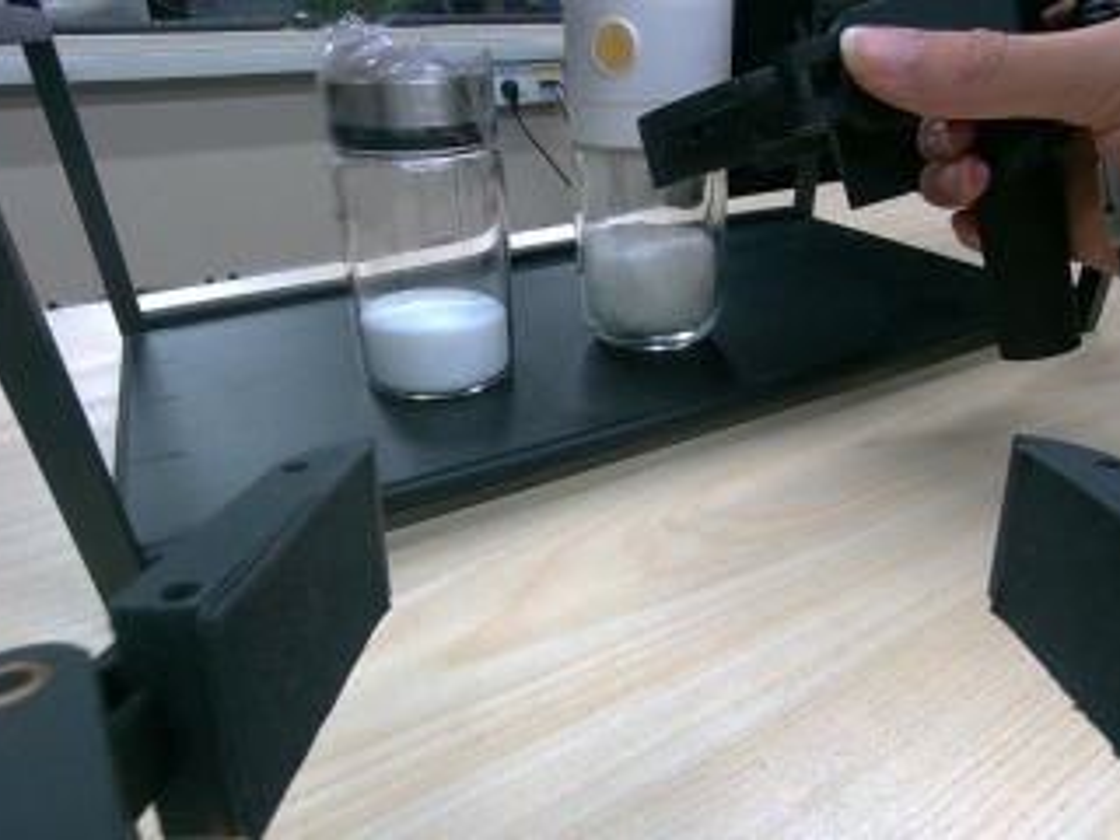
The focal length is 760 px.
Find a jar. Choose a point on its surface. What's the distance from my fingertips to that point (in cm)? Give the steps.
Where the fingertips would meet: pixel (694, 470), depth ≈ 11.4 cm
Jar: pixel (411, 117), depth ≈ 22.7 cm
Ahead = object depth − fingertip depth = 22.7 − 11.4 = 11.3 cm
Right of the fingertips ≈ -7.5 cm
Down from the fingertips ≈ -9.9 cm
Total distance = √(ahead² + right² + down²) = √(11.3² + (-7.5)² + (-9.9)²) = 16.8 cm
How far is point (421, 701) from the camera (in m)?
0.17
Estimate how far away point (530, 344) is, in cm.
31.9
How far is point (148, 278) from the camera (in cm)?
144.0
